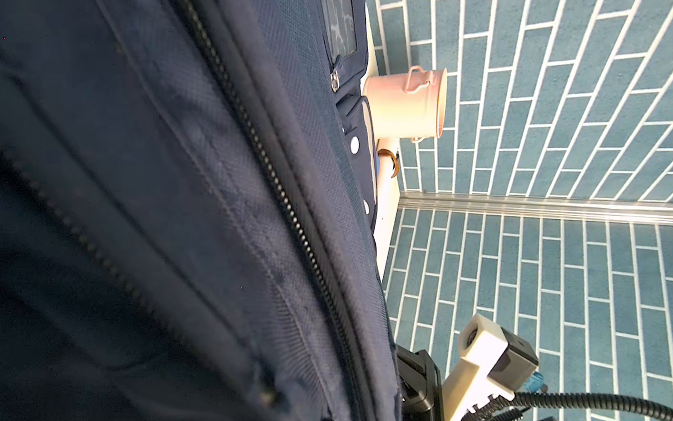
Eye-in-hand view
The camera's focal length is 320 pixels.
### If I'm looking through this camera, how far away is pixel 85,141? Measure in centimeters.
About 5 cm

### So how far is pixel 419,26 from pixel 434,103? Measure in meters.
About 0.15 m

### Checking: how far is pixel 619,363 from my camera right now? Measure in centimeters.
About 67 cm

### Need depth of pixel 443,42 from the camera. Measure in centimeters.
About 59 cm

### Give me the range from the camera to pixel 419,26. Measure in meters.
About 0.57 m

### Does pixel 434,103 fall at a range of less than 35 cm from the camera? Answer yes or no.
No

